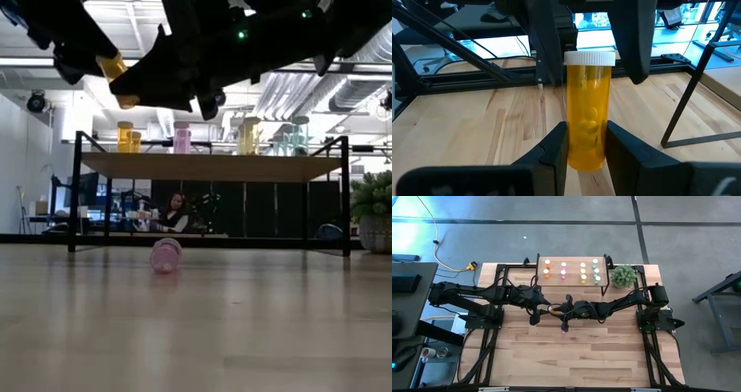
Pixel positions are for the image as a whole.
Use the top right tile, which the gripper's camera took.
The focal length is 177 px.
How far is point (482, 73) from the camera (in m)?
0.48
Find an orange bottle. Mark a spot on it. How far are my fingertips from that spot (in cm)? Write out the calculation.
Where the fingertips would meet: at (587, 128), depth ≈ 10.9 cm
Orange bottle: at (589, 106), depth ≈ 9.1 cm
Ahead = object depth - fingertip depth = 9.1 - 10.9 = -1.8 cm
Right of the fingertips ≈ -0.1 cm
Down from the fingertips ≈ -1.4 cm
Total distance = √(ahead² + right² + down²) = √((-1.8)² + (-0.1)² + (-1.4)²) = 2.3 cm
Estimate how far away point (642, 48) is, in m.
0.09
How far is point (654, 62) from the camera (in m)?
0.53
